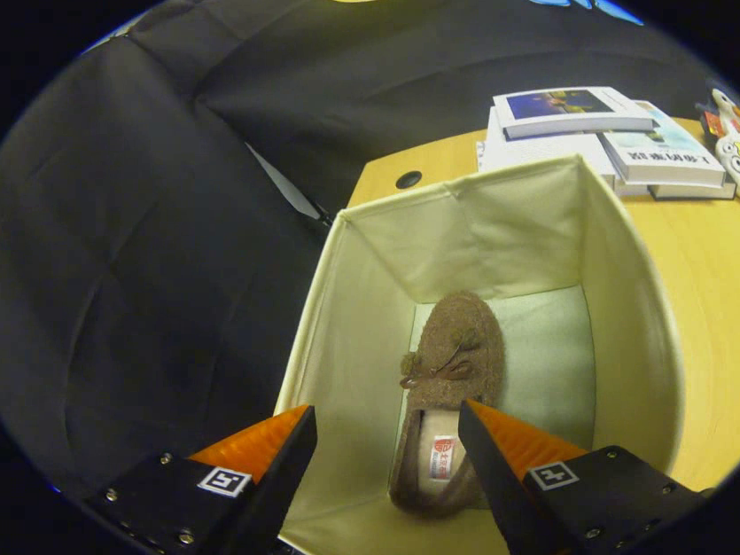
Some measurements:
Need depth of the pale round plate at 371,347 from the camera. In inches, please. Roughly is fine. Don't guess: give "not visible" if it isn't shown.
not visible
Distance from camera to the surface at 198,419: does it exceed 30 inches?
No.
Where in the image do you see the shoe, and how far from the camera (in inches)? Don't guess: give "not visible" if it isn't shown.
455,365, 9 inches
How far is the surface at 502,171 located from the black cloth wall at 149,232 in inches? Roughly is fine. Don't guess: give "not visible" if it isn't shown.
~26 inches.
Which is closest to the camera between the fabric box at 627,321 and the surface at 488,300? Don't guess: give "not visible" if it isn't shown.
The fabric box at 627,321.
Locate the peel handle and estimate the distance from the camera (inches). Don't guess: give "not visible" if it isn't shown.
not visible
What distance separates the surface at 367,293 from the camera in inches? Roughly is fine.
~10 inches.
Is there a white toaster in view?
No.
